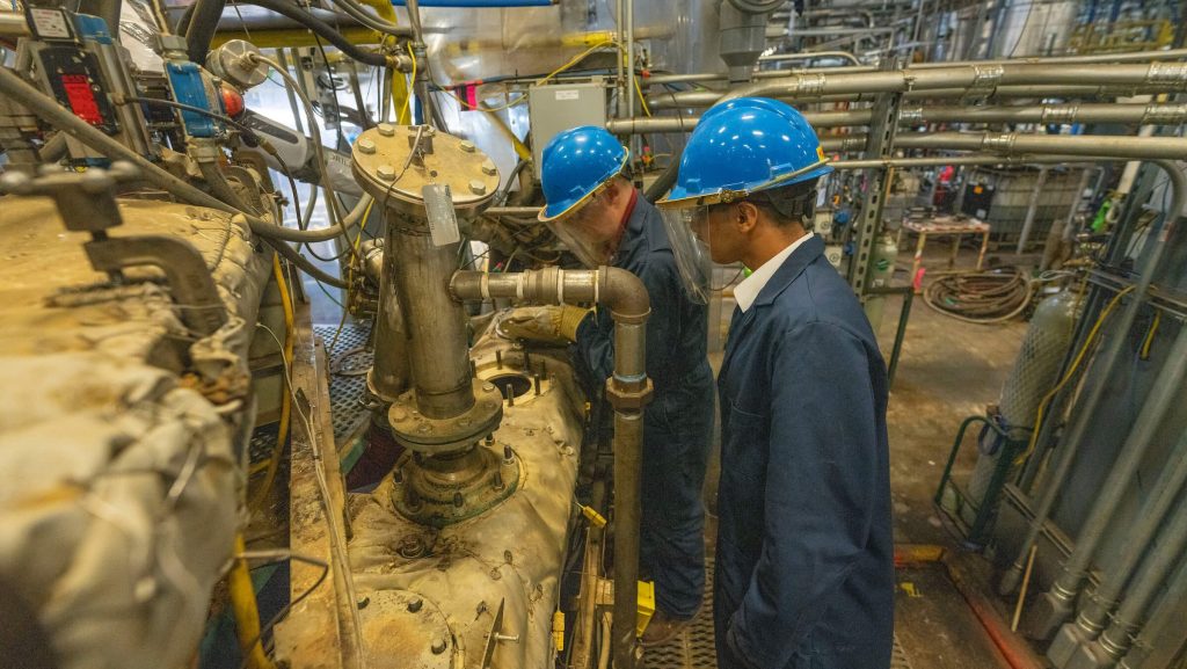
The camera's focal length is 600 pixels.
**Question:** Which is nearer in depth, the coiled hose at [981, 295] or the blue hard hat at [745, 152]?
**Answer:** The blue hard hat

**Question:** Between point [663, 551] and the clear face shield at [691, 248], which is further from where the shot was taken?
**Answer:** Point [663, 551]

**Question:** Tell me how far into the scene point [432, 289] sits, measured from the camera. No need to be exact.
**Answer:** 0.9m

